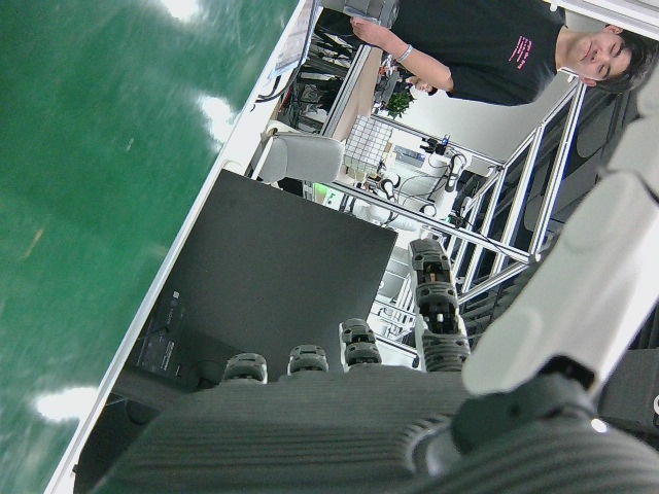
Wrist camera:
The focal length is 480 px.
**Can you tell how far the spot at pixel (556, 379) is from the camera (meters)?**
about 0.072 meters

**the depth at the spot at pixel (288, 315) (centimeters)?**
about 60.1 centimeters

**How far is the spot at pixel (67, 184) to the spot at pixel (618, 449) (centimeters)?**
about 15.9 centimeters

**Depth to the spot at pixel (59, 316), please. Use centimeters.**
about 18.3 centimeters

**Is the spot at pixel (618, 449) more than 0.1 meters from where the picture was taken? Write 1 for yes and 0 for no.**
0

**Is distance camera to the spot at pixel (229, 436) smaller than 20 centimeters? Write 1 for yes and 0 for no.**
1

